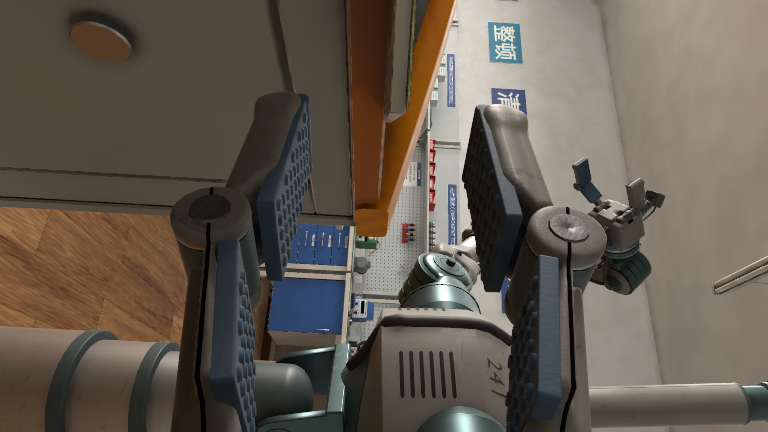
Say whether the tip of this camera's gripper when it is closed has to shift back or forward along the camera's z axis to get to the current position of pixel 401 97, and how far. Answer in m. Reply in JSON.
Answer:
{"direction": "forward", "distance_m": 0.027}

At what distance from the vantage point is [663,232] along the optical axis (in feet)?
16.94

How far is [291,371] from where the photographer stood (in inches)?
27.08

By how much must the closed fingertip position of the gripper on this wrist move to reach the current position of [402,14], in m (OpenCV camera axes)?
(0.004, -0.048, 0.023)

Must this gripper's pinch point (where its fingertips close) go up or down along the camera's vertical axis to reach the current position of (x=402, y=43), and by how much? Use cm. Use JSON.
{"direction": "up", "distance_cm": 4.0}

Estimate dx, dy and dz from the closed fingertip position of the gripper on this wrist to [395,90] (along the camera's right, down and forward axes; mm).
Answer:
(2, -26, 27)

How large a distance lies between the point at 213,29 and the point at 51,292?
1774 millimetres

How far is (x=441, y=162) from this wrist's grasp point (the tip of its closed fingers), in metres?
5.84

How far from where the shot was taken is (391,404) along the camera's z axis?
1.914 ft

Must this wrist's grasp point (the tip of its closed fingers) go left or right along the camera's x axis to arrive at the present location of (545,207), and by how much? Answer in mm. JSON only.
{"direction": "right", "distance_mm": 31}

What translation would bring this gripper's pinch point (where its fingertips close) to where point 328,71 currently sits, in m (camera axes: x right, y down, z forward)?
(-0.026, -0.052, 0.101)

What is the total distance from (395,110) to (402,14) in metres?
0.03

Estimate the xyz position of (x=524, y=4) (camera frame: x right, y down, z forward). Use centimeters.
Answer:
(184.7, -278.0, 699.9)

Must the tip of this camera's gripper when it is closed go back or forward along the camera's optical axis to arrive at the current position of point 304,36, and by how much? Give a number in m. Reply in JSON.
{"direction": "forward", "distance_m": 0.082}

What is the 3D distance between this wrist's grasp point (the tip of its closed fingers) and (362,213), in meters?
0.22

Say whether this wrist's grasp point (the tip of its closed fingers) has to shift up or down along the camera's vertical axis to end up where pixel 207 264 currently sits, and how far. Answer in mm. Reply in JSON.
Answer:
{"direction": "down", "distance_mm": 21}

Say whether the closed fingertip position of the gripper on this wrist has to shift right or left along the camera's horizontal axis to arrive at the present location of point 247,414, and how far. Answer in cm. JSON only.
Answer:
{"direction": "left", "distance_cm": 2.4}

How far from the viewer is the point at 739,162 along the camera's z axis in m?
4.13

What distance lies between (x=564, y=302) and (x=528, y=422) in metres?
0.02

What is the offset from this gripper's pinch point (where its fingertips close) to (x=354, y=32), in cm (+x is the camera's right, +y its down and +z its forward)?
(-1.3, -6.0, 7.3)
